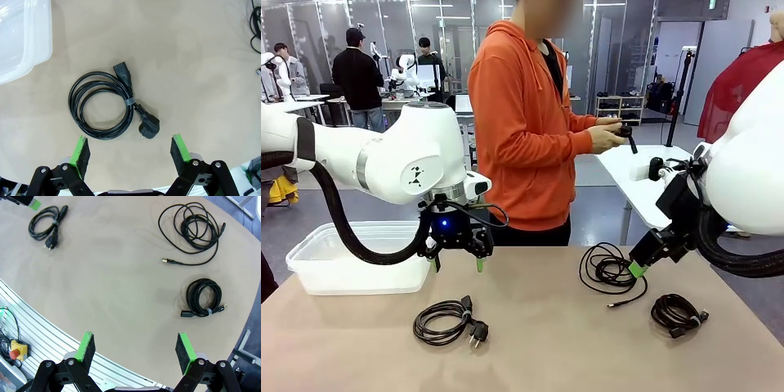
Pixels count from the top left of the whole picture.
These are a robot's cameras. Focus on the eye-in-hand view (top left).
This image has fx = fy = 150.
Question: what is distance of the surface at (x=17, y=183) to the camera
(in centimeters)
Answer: 109.7 cm

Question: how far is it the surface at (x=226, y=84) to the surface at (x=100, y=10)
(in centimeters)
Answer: 31.0 cm

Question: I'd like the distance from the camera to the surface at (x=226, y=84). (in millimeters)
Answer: 290 mm

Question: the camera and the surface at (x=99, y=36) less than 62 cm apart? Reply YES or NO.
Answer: YES

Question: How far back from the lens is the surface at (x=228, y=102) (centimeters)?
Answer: 30.2 cm

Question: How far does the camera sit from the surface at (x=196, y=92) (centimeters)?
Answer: 29.1 cm

